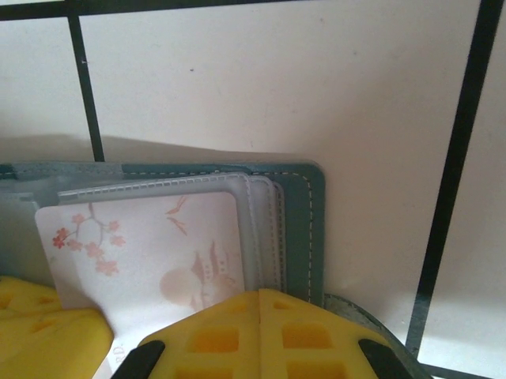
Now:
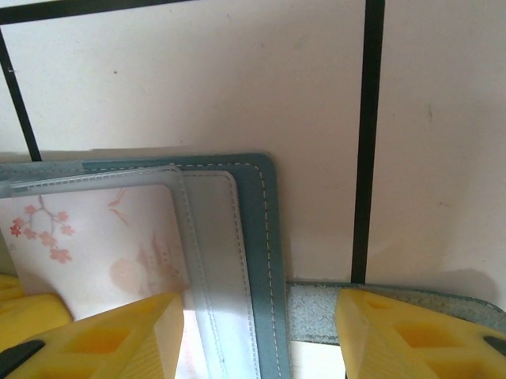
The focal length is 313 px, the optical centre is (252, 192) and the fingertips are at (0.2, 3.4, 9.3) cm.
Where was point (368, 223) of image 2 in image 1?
[439, 245]
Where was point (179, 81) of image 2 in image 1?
[257, 83]
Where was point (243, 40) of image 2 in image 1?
[334, 46]
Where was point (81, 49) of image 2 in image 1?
[158, 44]
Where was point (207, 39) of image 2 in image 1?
[295, 42]
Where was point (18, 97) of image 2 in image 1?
[88, 89]
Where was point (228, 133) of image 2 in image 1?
[301, 141]
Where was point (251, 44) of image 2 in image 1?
[341, 50]
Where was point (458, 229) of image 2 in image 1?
out of view
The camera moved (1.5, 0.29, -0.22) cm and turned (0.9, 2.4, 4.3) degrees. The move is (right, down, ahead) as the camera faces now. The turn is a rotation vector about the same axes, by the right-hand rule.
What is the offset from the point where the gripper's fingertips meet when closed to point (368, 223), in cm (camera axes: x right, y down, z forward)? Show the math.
Match in image 1: (439, 245)
Lens distortion: small
Without the rotation = (439, 245) rotated by (-0.9, -2.4, -4.3) degrees = (426, 235)
Disparity in x = 426 - 368 = 58 px
Pixels from centre = 426 - 252 = 174 px
Depth = (focal length × move right - pixels from centre × move ahead) / disparity = (313 × 1.5 - 174 × (-0.22)) / 58 = (469.5 - (-38.28)) / 58 = 507.78 / 58 = 8.8 cm
Right of the camera = (x - centre x) × depth / focal length = (368 - 252) × 8.8 / 313 = 3.3 cm
Down from the camera = (y - centre y) × depth / focal length = (223 - 192) × 8.8 / 313 = 0.9 cm
Offset = (right, down, depth) - fingertips = (3.3, 0.9, 8.8) - (0.2, 3.4, 9.3) = (3.1, -2.5, -0.5) cm
Between the fingers? no
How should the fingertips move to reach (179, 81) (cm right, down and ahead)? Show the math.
Match in image 1: (257, 83)
Lens distortion: small
Without the rotation = (257, 83) rotated by (-0.9, -2.4, -4.3) degrees = (236, 89)
Disparity in x = 236 - 179 = 57 px
Pixels from centre = 236 - 252 = -16 px
Depth = (focal length × move right - pixels from centre × move ahead) / disparity = (313 × 1.5 - (-16) × (-0.22)) / 57 = (469.5 - 3.52) / 57 = 465.98 / 57 = 8.2 cm
Right of the camera = (x - centre x) × depth / focal length = (179 - 252) × 8.2 / 313 = -1.9 cm
Down from the camera = (y - centre y) × depth / focal length = (81 - 192) × 8.2 / 313 = -2.9 cm
Offset = (right, down, depth) - fingertips = (-1.9, -2.9, 8.2) - (0.2, 3.4, 9.3) = (-2.1, -6.3, -1.1) cm
Between the fingers? no
